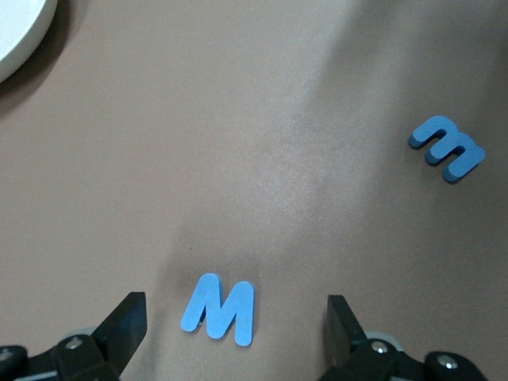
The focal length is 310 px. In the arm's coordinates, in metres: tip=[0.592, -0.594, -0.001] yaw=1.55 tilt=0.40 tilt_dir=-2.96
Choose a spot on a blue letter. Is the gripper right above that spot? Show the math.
Blue letter: at (205, 302)
Where the gripper would land: (237, 310)
Offset right in the image ≈ -0.017 m
Offset up in the image ≈ 0.005 m
Image right, in the arm's axes = (cos(yaw), sin(yaw)) = (cos(1.55), sin(1.55)) = (0.021, 1.000)
Image up, in the arm's axes = (-sin(yaw), cos(yaw)) = (-1.000, 0.021)
Move = offset right × image right + offset up × image up = -0.017 × (0.021, 1.000) + 0.005 × (-1.000, 0.021) = (-0.005, -0.017) m
Goal = tip + move = (0.592, -0.594) + (-0.005, -0.017) = (0.587, -0.611) m
Distance to move = √((-0.005)² + (-0.017)²) = 0.018 m
Lined up (within 0.02 m)? 0.018 < 0.02, so yes
